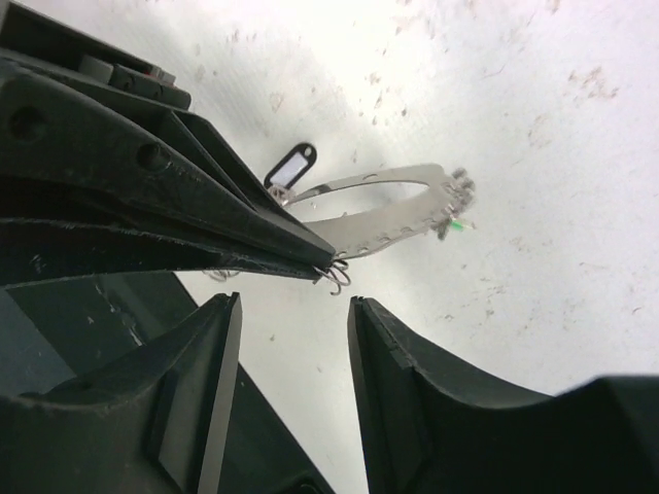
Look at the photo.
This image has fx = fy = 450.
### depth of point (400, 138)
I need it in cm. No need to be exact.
The depth is 34 cm.

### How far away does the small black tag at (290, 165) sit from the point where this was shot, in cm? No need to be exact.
Approximately 34 cm.

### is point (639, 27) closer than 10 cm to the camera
no

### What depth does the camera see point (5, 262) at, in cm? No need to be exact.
About 10 cm.

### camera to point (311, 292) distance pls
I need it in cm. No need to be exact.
Approximately 37 cm.

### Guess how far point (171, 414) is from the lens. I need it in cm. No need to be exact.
Around 7 cm.

